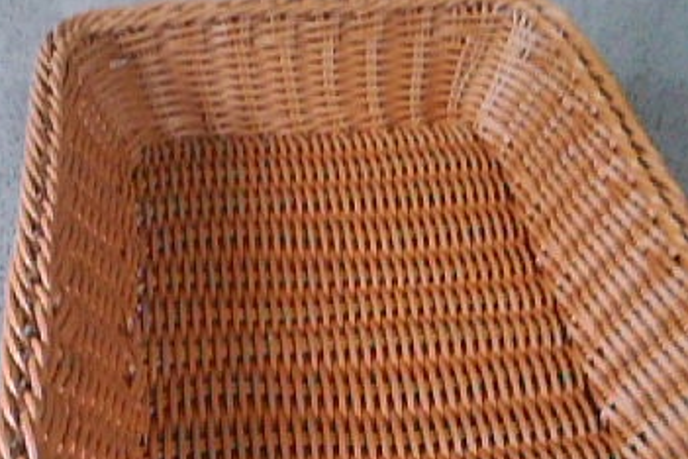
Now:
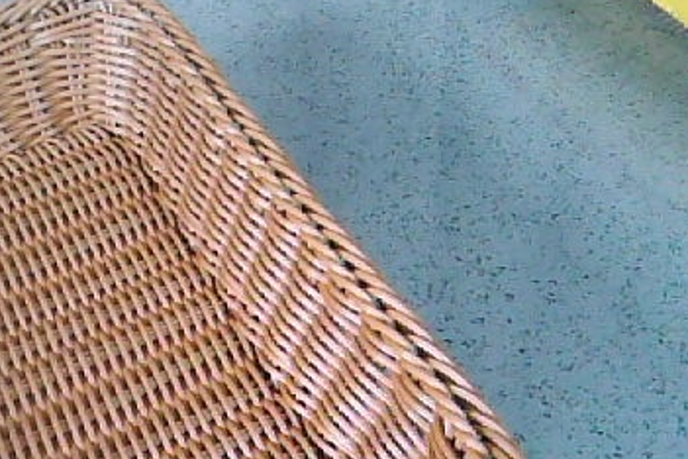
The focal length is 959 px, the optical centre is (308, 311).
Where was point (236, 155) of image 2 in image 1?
[630, 190]
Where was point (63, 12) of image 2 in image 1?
[476, 12]
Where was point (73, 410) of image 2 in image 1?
[398, 378]
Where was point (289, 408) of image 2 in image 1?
[616, 449]
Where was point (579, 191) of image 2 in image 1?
out of view
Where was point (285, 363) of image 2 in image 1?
[624, 404]
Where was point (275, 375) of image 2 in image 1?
[606, 413]
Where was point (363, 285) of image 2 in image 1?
out of view
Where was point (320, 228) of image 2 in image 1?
out of view
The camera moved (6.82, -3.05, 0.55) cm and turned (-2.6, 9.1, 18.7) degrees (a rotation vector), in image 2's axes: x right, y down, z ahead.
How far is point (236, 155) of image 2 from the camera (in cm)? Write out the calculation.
Match in image 1: (630, 190)
Lens distortion: small
Without the rotation = (630, 190) rotated by (2.6, -9.1, -18.7) degrees = (412, 81)
Disparity in x = 412 - 236 = 176 px
Pixels from centre = 412 - 308 = 104 px
Depth = (focal length * move right - pixels from centre * move ahead) / disparity = (959 * 6.82 - 104 * 0.55) / 176 = (6540.38 - 57.2) / 176 = 6483.18 / 176 = 36.8 cm
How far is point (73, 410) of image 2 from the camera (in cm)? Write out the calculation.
Match in image 1: (398, 378)
Lens distortion: small
Without the rotation = (398, 378) rotated by (2.6, -9.1, -18.7) degrees = (258, 327)
Disparity in x = 258 - 73 = 185 px
Pixels from centre = 258 - 308 = -50 px
Depth = (focal length * move right - pixels from centre * move ahead) / disparity = (959 * 6.82 - (-50) * 0.55) / 185 = (6540.38 - (-27.5)) / 185 = 6567.88 / 185 = 35.5 cm
